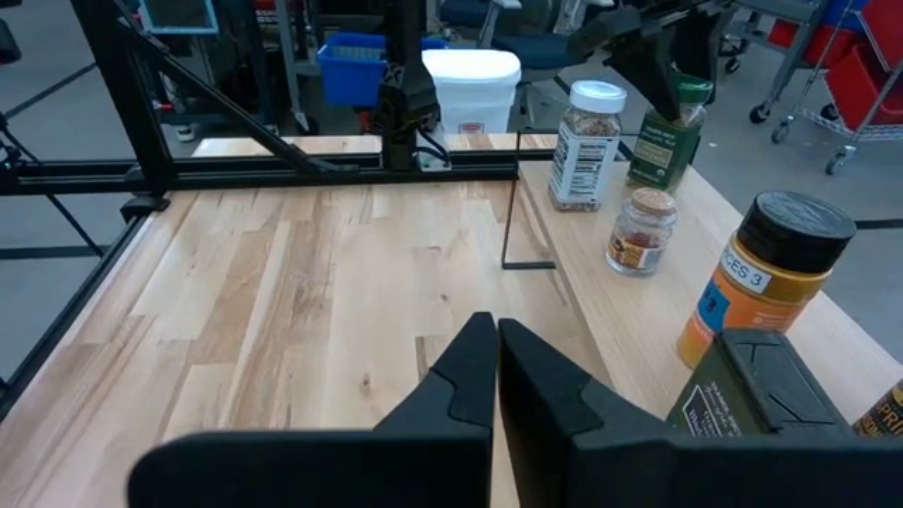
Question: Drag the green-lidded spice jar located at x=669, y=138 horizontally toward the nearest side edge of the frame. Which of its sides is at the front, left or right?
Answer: right

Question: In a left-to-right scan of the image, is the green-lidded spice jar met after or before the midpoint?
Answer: after

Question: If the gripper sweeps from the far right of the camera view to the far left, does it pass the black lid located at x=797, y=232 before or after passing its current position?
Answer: before

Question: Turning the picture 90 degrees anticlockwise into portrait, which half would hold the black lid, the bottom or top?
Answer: top

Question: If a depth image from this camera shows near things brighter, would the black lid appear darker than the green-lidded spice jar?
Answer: no

